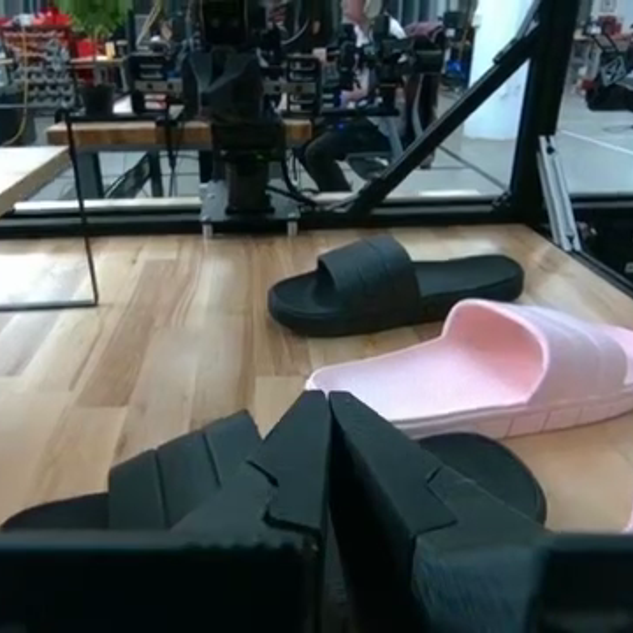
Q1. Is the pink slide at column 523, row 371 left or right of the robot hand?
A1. From what I can see, right.

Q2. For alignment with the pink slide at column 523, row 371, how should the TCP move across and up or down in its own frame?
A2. Move 147 millimetres to the right and 103 millimetres down.

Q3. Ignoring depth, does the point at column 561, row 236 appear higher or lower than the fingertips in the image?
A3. In the image, the point at column 561, row 236 appears higher than the fingertips.

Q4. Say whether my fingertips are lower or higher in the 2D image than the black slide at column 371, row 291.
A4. The fingertips are lower in the 2D image.

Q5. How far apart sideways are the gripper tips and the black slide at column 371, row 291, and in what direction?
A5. Looks like 63 millimetres to the right.

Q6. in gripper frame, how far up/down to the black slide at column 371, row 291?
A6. You'd move 84 millimetres down.

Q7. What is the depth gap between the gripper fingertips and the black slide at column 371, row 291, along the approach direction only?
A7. Roughly 363 millimetres ahead of the tips.

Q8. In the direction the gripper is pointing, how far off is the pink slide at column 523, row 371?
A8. 245 millimetres in the pointing direction.

